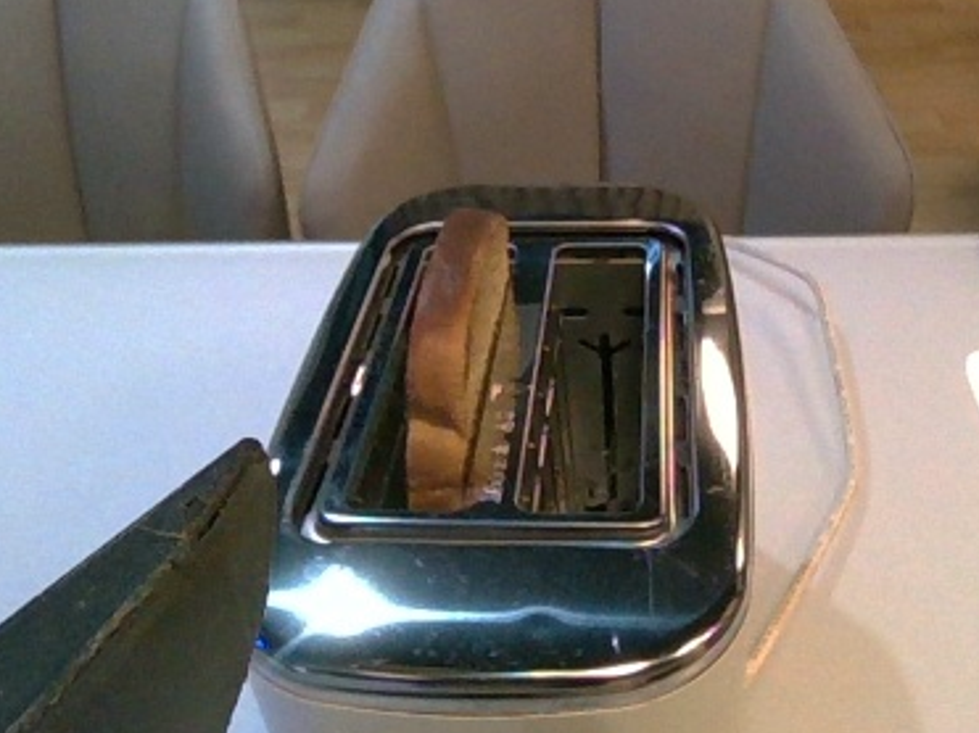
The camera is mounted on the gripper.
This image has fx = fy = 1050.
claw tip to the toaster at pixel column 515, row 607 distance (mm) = 201
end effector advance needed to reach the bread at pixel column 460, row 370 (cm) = 18.9
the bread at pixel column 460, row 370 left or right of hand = left
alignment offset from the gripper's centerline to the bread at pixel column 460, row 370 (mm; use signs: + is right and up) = [-58, -127]
